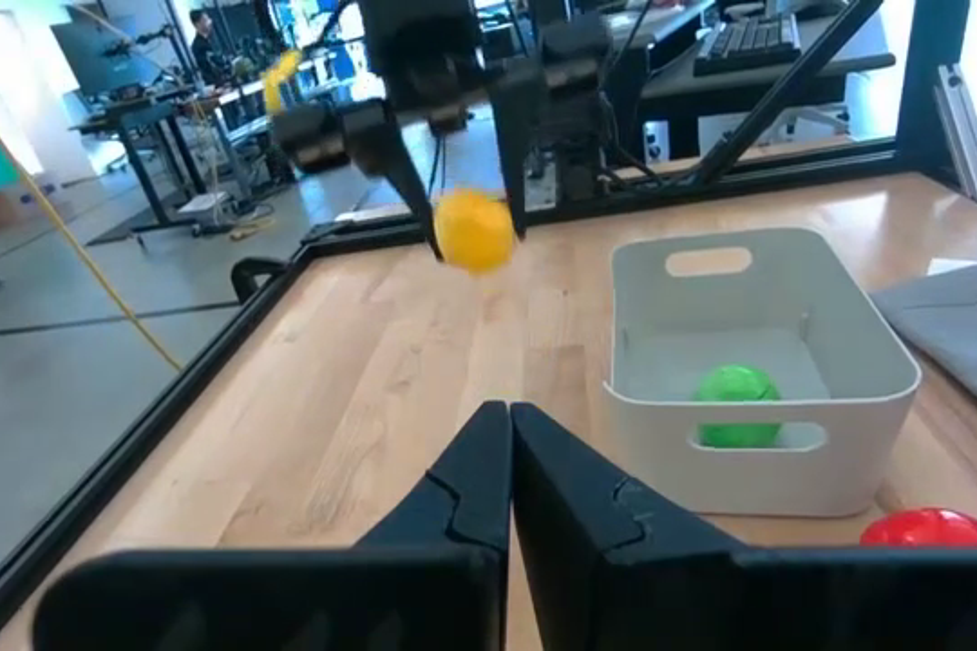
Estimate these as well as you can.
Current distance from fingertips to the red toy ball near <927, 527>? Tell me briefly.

roughly 22.6 centimeters

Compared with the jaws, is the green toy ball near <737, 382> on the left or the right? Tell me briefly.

The green toy ball near <737, 382>? right.

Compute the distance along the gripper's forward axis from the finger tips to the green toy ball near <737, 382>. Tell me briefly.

Roughly 19.7 centimeters ahead of the tips.

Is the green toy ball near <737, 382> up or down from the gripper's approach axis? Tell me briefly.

It's down in the gripper's frame.

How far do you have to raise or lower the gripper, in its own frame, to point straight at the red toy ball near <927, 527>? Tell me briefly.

Shift 9.9 centimeters down.

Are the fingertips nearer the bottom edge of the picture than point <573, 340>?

Yes.

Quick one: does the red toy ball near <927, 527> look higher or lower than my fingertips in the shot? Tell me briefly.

In the shot, the red toy ball near <927, 527> appears lower than the fingertips.

